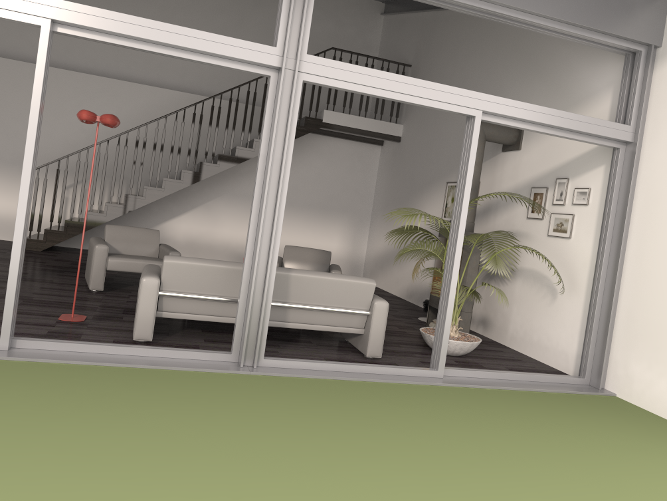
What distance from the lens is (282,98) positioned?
427 cm

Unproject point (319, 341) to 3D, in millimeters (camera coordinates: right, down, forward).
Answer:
(-130, 866, 5652)

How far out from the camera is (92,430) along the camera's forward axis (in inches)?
116

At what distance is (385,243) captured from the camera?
10.8 meters

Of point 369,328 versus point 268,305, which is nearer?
point 268,305

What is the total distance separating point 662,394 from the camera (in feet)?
15.5

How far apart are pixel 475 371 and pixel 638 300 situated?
1.53 metres

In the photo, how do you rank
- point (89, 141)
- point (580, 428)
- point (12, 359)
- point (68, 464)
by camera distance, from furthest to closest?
point (89, 141)
point (580, 428)
point (12, 359)
point (68, 464)

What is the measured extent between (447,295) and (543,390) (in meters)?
1.16

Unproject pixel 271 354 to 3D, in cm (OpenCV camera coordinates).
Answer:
(-51, 86, 492)

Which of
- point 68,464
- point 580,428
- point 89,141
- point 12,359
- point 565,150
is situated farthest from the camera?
point 89,141

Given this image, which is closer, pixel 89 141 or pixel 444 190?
pixel 444 190

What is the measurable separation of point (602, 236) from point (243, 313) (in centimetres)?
329

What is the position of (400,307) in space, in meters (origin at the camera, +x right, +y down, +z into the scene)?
(1.00, 0.83, 8.76)

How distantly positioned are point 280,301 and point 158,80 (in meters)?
7.87

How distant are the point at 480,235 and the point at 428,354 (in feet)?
4.63

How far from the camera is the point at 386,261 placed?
10.6m

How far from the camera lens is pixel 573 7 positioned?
15.7ft

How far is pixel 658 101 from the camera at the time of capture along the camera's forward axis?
5.05m

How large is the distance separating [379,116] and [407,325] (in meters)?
5.87

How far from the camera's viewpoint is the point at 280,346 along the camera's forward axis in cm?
521

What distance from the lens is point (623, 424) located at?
434 cm

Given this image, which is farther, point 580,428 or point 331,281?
point 331,281
